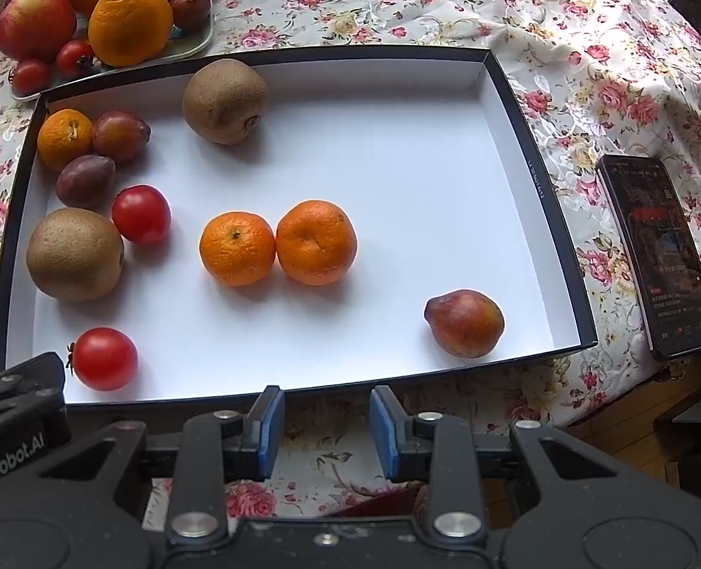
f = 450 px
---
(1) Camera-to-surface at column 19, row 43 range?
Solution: 9.8 inches.
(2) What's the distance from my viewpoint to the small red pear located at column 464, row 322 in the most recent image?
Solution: 8.7 inches.
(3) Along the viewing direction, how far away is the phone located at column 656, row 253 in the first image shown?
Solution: 11.0 inches.
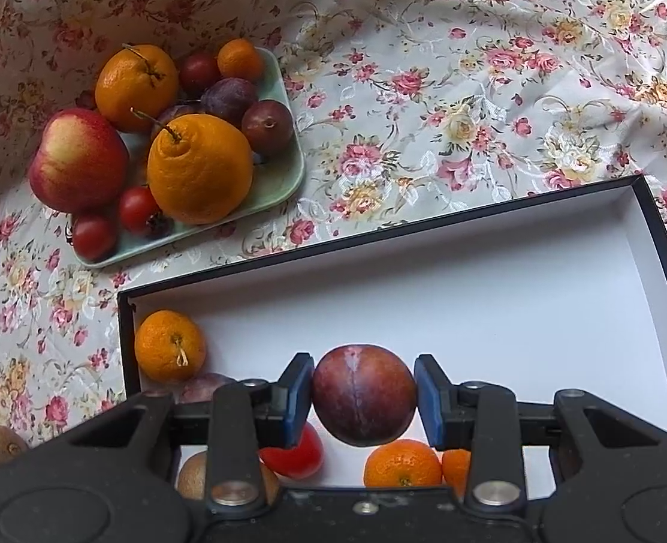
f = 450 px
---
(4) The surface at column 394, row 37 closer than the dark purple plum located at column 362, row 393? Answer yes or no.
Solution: No.
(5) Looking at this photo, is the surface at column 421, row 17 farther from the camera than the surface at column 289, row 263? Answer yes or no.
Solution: Yes.
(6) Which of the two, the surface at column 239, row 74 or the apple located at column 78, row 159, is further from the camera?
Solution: The surface at column 239, row 74.
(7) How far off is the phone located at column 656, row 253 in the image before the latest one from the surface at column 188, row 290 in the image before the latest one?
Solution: 12.8 inches.
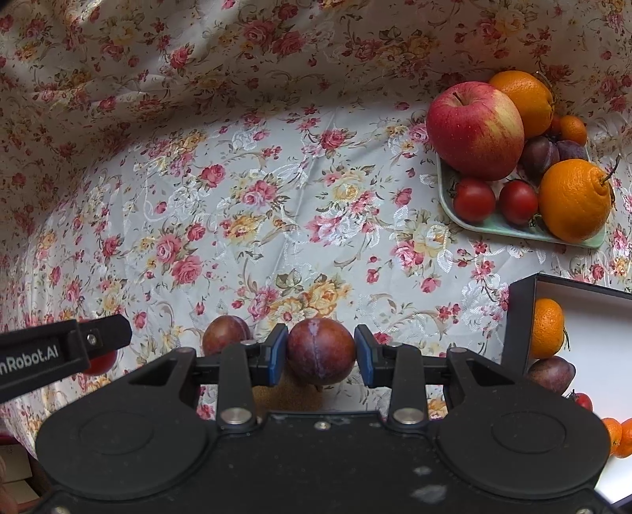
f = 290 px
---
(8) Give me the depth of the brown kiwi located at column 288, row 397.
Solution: 6.2 inches.
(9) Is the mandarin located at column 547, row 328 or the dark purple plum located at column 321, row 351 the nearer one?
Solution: The dark purple plum.
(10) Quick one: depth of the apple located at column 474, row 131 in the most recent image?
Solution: 6.4 inches.
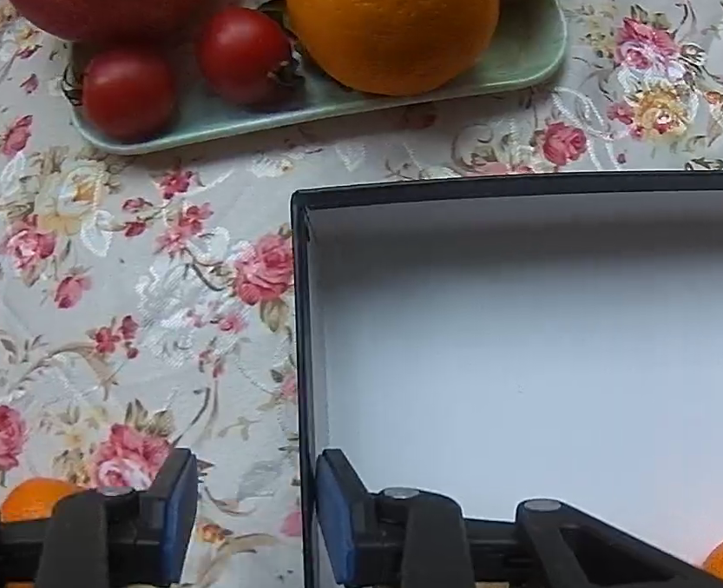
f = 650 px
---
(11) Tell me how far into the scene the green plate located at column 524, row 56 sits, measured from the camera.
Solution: 8.7 inches.
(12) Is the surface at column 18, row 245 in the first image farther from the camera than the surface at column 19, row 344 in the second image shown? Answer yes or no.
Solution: No.
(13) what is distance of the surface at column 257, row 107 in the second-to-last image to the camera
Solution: 10.5 inches.
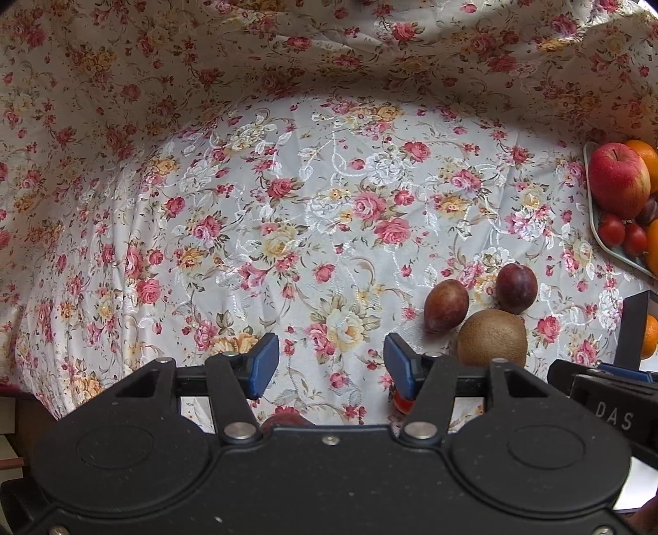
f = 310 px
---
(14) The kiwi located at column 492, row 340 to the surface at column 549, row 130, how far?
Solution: 10.5 inches.
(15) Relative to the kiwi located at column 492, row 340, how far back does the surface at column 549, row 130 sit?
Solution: 3.3 inches.
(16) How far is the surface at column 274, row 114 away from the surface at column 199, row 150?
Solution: 3.6 inches.
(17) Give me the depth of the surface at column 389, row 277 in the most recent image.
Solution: 9.3 inches.
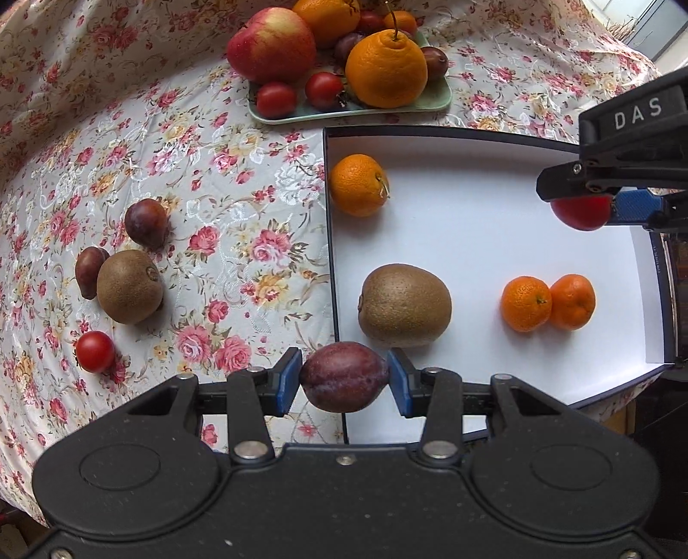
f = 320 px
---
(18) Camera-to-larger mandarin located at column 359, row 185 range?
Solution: 7.7 inches.
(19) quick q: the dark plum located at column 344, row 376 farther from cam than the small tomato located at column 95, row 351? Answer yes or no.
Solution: No.
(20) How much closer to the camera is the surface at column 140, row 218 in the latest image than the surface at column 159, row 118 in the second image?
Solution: 3.6 inches.
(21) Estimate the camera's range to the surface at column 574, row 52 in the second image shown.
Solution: 11.6 inches.
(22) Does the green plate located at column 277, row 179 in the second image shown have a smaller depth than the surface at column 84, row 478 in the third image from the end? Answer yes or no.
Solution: No.
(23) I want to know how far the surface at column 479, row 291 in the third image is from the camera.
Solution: 7.8 inches.
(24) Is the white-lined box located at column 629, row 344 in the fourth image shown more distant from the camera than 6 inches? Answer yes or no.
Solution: Yes.
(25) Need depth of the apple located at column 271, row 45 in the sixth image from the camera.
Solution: 7.7 inches.
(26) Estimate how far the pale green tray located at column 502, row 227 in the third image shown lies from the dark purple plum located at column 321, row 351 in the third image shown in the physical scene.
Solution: 7.0 inches.
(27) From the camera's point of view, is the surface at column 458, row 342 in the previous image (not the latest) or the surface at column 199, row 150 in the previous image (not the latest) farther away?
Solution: The surface at column 199, row 150 in the previous image (not the latest).
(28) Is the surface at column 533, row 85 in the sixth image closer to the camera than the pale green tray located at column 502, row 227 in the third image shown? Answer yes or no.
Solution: No.
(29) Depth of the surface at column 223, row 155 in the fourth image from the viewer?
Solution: 8.7 inches.
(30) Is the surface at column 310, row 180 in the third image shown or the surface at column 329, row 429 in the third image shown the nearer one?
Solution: The surface at column 329, row 429 in the third image shown.
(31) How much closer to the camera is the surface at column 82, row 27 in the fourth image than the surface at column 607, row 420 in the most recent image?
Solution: 1.3 inches.
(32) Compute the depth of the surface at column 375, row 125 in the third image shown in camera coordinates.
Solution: 9.5 inches.
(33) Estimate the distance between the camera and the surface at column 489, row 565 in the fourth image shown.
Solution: 3.5 inches.
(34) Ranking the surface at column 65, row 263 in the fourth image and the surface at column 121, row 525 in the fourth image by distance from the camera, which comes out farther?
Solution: The surface at column 65, row 263 in the fourth image.
